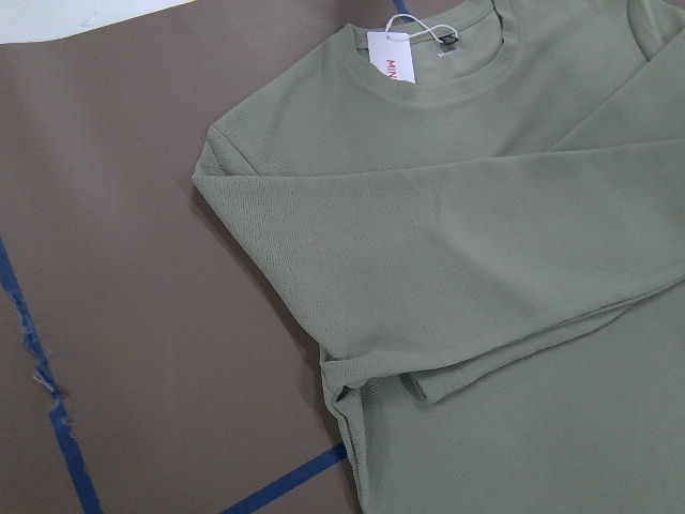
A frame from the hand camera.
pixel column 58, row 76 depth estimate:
40 cm.
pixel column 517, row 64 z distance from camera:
49 cm.
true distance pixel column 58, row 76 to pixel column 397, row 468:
40 cm.
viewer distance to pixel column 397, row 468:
34 cm.
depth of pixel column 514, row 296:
40 cm.
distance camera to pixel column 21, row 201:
37 cm.
